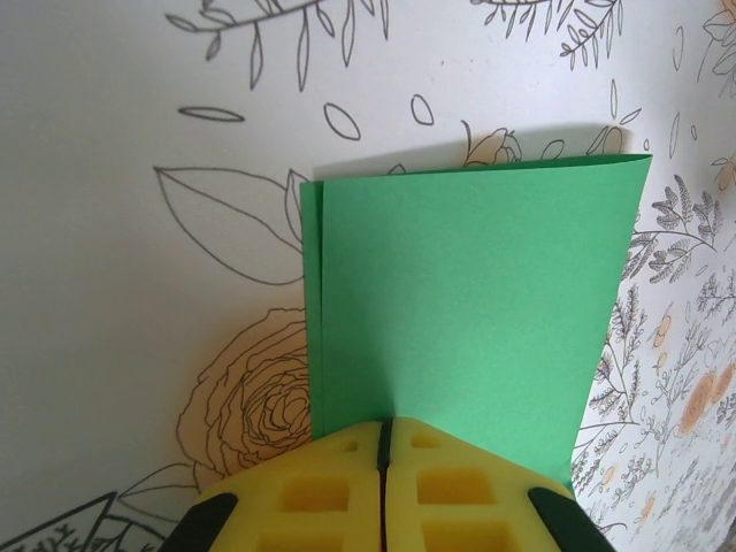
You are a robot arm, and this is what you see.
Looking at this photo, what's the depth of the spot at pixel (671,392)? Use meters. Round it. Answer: It's about 0.21 m away.
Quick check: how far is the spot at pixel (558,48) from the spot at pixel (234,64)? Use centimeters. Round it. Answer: They're about 7 cm apart.
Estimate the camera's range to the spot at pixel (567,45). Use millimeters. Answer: 90 mm.
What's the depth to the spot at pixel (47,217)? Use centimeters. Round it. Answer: I'd say 5 cm.
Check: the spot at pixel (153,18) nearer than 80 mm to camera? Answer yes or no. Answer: Yes.
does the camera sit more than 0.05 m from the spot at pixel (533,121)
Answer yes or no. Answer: Yes.
